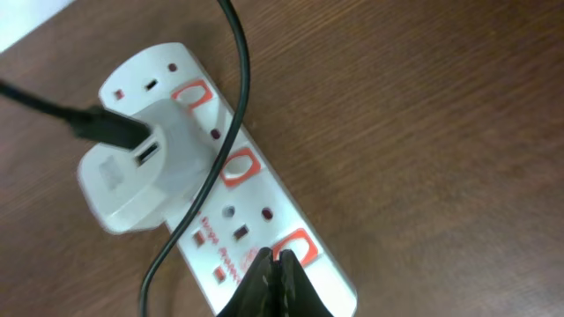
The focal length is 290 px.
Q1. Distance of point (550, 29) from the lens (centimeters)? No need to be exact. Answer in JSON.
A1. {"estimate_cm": 17}

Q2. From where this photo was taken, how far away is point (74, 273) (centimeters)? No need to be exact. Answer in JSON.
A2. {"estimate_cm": 22}

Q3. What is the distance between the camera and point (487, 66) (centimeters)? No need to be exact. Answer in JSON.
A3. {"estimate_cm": 17}

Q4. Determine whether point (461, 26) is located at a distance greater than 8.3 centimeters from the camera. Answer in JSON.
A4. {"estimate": true}

